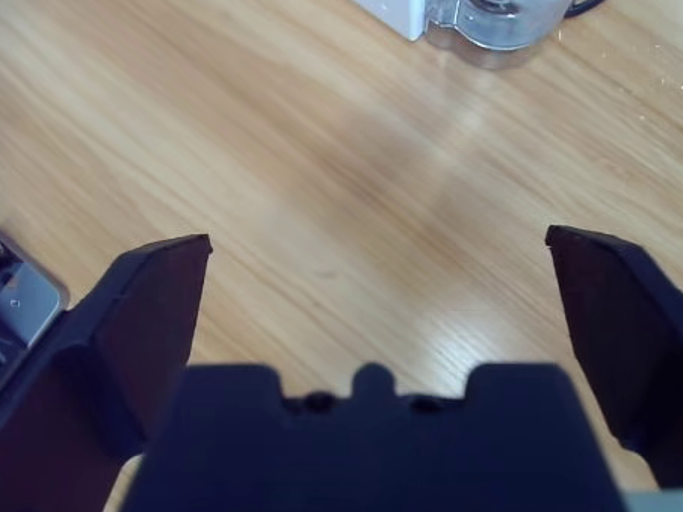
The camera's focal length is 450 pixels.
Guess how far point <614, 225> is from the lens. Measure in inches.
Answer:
10.4 in
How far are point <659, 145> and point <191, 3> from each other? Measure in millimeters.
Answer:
318 mm
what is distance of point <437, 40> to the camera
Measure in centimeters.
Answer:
27.9 cm
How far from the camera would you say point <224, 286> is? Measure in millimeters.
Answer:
300 mm
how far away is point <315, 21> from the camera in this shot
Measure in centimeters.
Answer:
29.9 cm
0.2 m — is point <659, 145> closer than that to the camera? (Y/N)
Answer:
N
